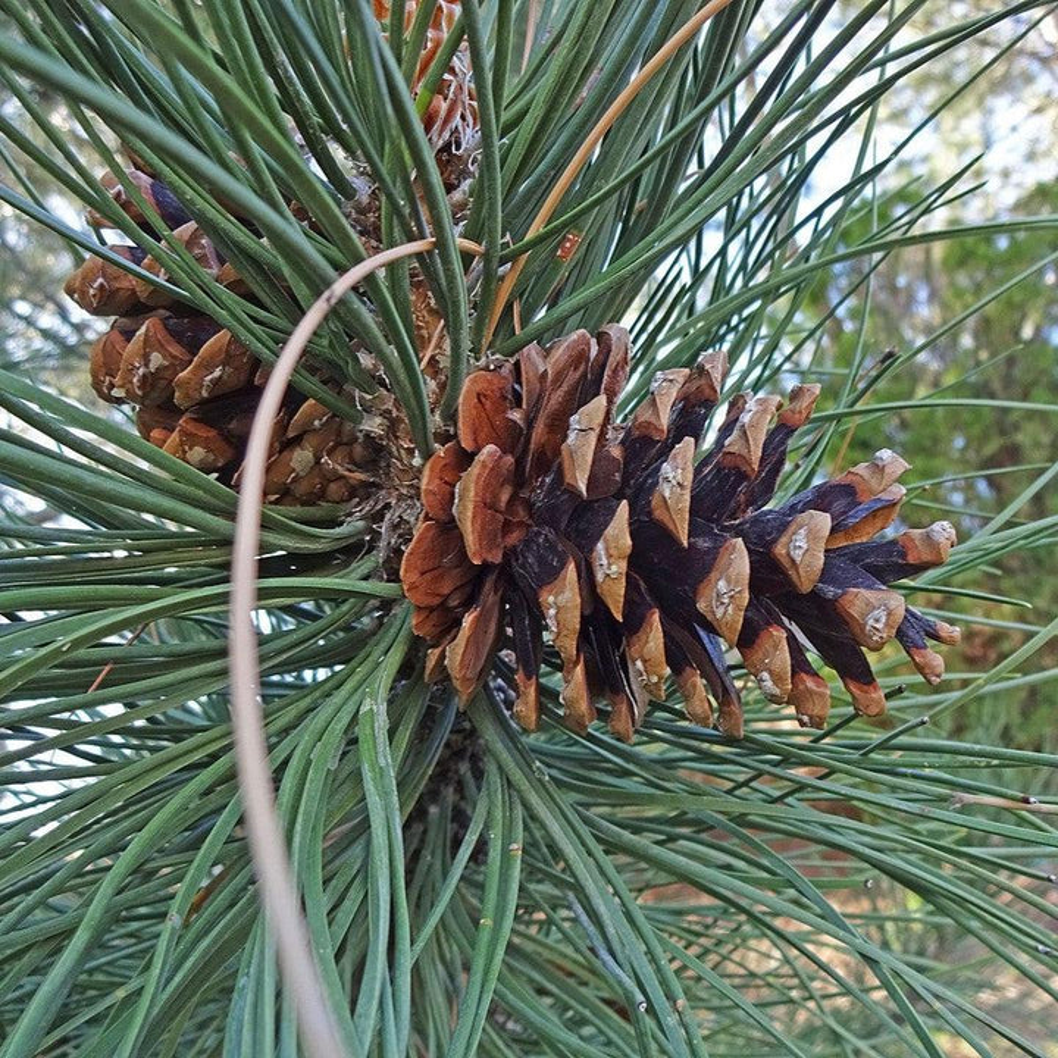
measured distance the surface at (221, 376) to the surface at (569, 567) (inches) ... 2
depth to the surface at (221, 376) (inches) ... 8
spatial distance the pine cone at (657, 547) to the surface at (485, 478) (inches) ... 1
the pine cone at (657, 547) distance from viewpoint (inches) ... 8
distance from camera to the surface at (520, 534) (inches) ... 8
